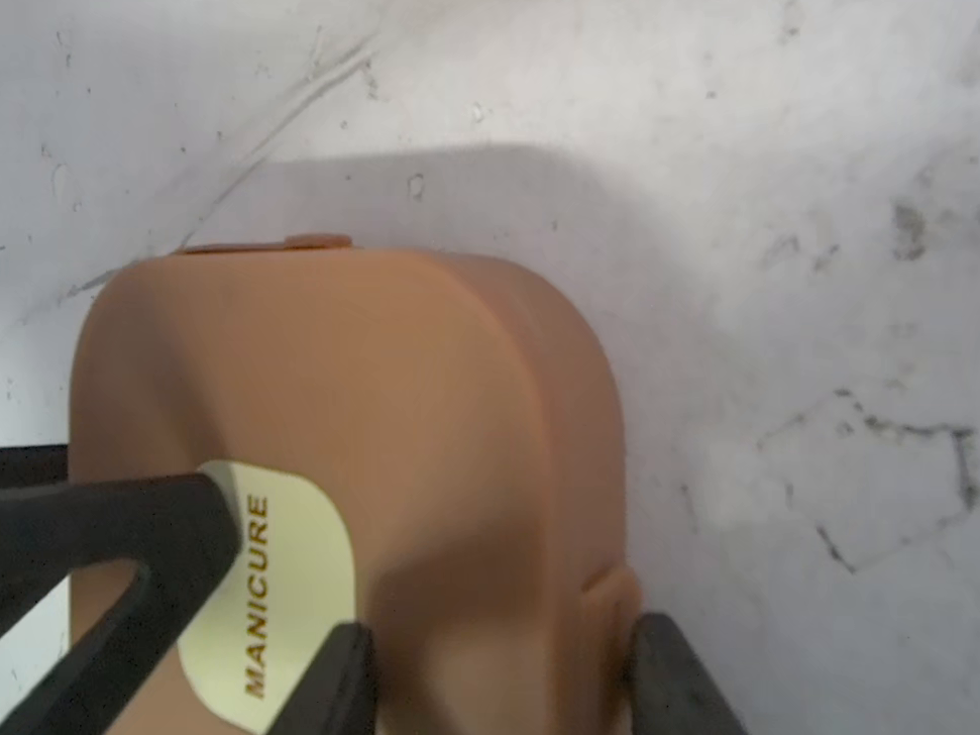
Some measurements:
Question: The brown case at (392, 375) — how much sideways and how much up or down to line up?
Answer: 1.5 cm to the left, 3.4 cm up

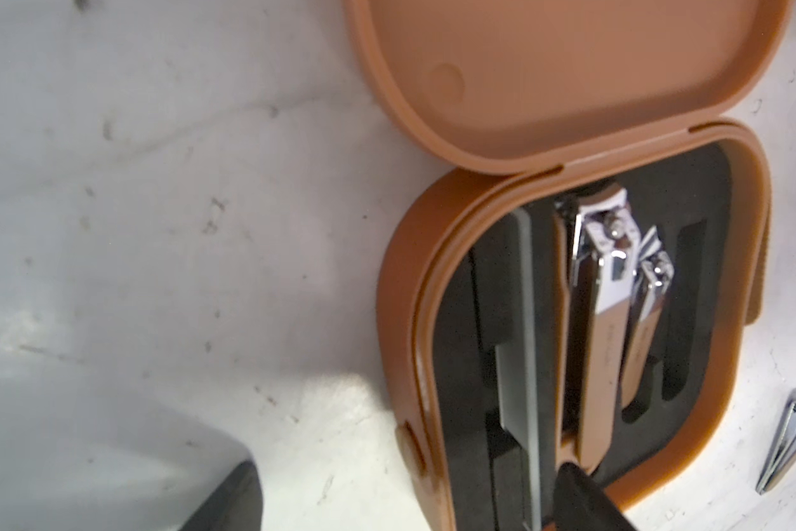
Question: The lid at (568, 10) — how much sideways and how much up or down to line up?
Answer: 3.1 cm to the right, 8.9 cm up

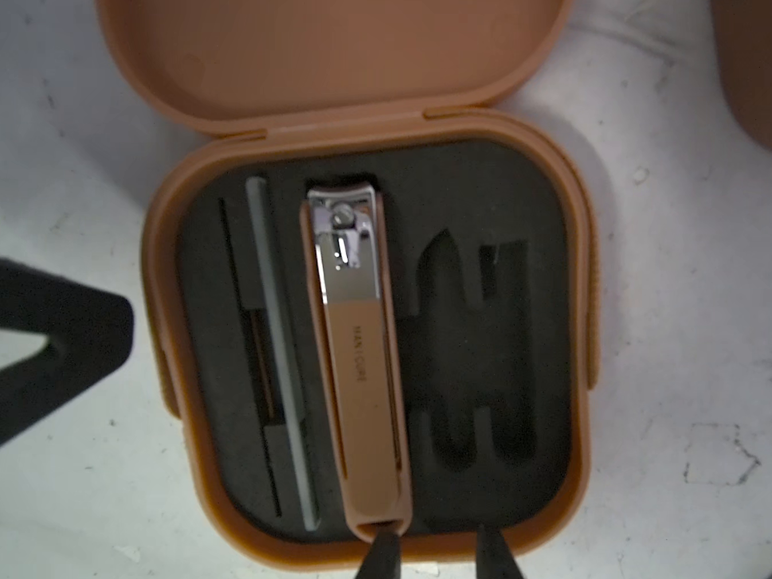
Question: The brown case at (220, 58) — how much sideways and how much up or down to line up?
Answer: 5.2 cm to the left, 10.1 cm up

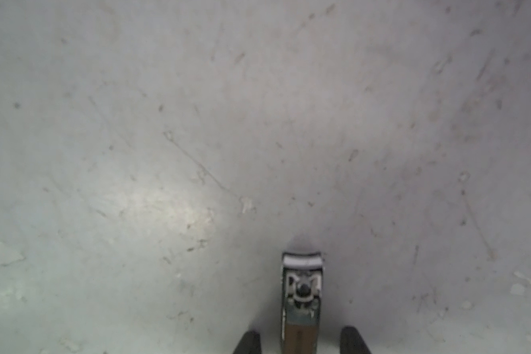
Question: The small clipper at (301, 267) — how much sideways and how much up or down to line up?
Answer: 0.0 cm to the right, 3.3 cm up

